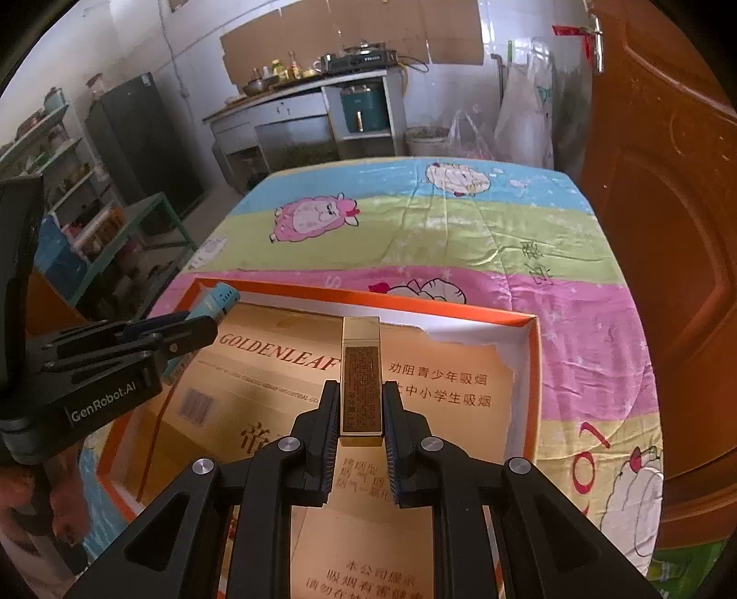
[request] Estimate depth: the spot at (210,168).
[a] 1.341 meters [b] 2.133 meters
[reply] b
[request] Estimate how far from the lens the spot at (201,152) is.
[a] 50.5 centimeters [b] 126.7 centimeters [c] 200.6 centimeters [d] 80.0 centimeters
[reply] c
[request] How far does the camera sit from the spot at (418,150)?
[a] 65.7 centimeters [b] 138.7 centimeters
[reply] b
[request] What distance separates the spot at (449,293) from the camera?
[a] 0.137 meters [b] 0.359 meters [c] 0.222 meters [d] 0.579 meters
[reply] c
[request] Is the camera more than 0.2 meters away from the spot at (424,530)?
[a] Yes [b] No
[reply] b
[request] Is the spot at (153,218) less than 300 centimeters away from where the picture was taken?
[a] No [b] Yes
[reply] b
